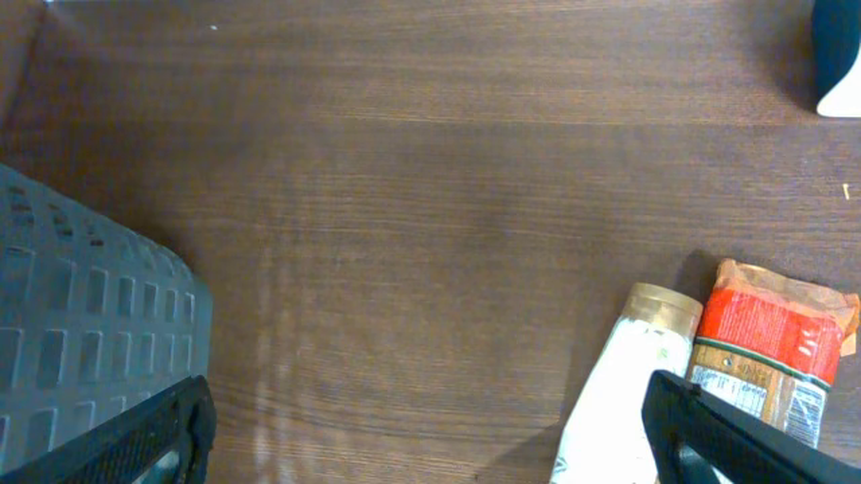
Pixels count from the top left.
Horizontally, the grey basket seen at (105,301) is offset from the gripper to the left.
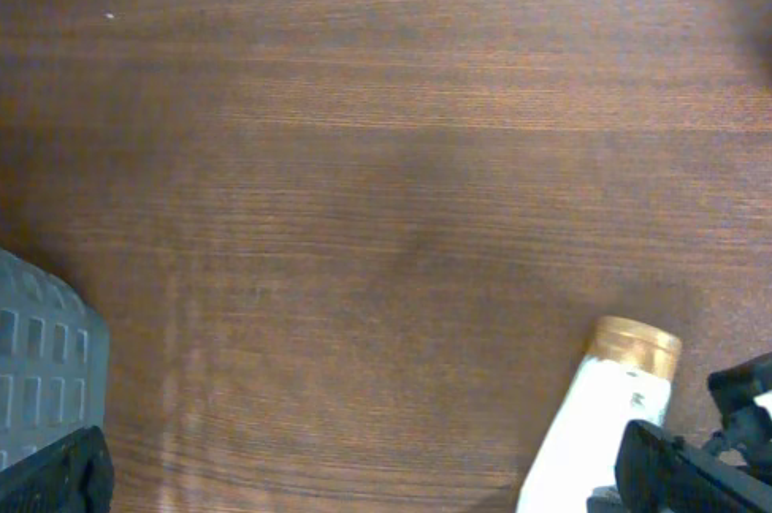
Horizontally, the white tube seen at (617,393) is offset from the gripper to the right.
